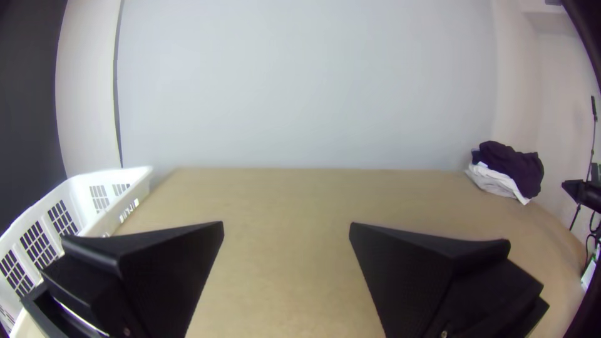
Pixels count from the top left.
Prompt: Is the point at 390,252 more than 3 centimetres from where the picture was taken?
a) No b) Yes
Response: b)

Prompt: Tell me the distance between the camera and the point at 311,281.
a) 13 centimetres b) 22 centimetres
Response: b)

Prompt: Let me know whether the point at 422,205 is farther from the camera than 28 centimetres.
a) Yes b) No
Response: a)

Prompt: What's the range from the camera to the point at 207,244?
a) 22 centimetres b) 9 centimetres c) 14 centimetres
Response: b)

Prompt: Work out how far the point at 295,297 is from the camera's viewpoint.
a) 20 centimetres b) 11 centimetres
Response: a)

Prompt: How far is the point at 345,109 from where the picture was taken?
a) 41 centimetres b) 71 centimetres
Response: b)

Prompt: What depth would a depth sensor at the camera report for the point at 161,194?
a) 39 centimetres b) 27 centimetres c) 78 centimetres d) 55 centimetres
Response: a)

